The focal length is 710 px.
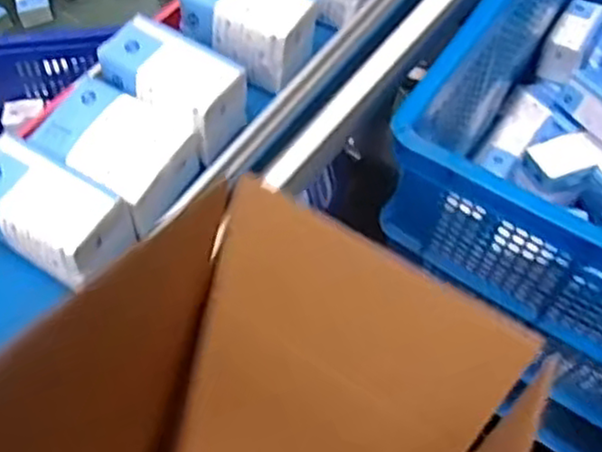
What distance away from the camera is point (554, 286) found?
30.80 inches

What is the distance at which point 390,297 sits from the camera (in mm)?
548

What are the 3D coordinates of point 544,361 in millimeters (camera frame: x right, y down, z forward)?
(147, 81, 488)

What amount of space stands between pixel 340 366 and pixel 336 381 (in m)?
0.018

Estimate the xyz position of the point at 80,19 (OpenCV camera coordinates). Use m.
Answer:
(-0.617, -0.577, 1.886)

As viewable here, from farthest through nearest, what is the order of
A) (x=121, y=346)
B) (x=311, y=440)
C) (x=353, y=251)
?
1. (x=311, y=440)
2. (x=121, y=346)
3. (x=353, y=251)

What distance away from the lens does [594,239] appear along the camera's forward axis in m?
0.680

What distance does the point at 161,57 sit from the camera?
0.590 m

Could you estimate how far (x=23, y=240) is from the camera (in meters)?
0.526

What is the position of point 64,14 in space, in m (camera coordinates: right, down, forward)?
(-0.649, -0.580, 1.840)

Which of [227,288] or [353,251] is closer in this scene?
[353,251]

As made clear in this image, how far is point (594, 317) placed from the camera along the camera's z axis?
0.791m

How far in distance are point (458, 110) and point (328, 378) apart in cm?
49.6

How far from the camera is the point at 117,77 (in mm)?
607

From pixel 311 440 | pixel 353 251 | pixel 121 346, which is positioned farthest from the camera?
pixel 311 440

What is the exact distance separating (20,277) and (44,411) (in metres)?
0.154

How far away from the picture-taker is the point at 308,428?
2.190 feet

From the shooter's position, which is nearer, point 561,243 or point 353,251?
point 353,251

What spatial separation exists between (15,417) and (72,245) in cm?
12.5

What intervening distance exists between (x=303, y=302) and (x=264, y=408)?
0.463 feet

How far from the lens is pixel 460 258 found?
2.719ft

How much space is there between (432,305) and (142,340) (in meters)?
0.246
